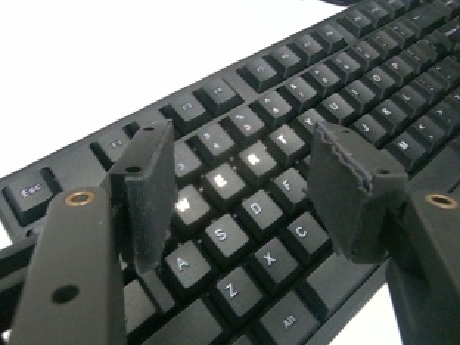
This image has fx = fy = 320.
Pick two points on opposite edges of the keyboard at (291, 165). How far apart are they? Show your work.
Actual span ≈ 13.5 cm
Endpoints: (240, 60), (361, 306)
Apparent span = sqrt((361 - 240)^2 + (306 - 60)^2) = 274 px
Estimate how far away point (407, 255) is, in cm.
6.9
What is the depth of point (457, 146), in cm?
16.7
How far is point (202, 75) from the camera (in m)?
0.190
